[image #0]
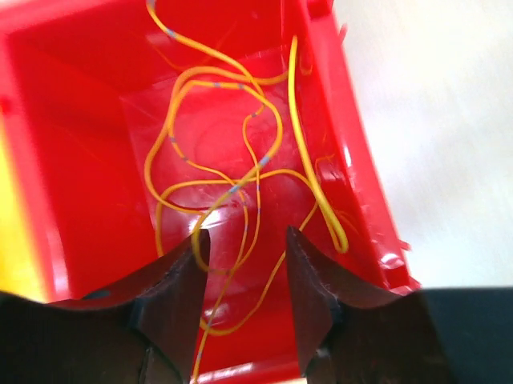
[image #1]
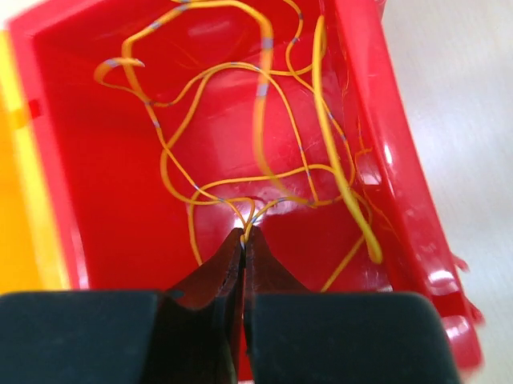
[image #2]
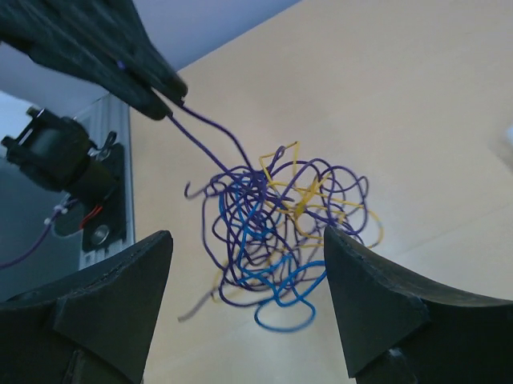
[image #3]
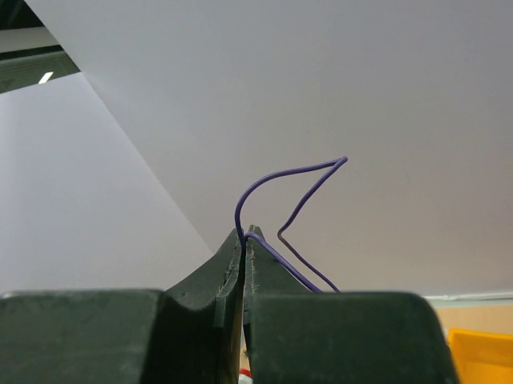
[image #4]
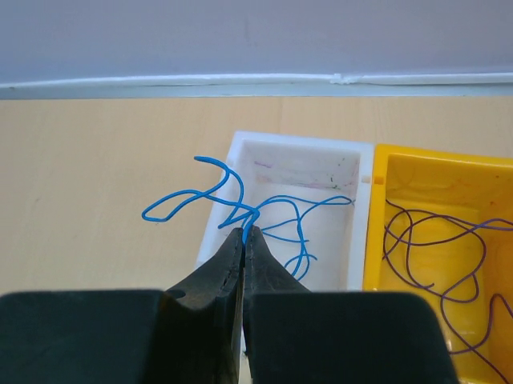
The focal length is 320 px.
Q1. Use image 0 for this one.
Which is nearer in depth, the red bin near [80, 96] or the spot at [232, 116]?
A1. The red bin near [80, 96]

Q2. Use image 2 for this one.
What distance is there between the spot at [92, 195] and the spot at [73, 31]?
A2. Approx. 41.8 centimeters

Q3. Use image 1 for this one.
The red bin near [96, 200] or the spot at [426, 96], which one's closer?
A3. The red bin near [96, 200]

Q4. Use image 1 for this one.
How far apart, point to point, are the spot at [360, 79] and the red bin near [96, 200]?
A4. Approx. 10.2 centimeters

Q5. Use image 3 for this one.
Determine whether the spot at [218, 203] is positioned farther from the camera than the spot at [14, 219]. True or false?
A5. True

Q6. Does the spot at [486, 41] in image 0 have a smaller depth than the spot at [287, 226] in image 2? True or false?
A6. True

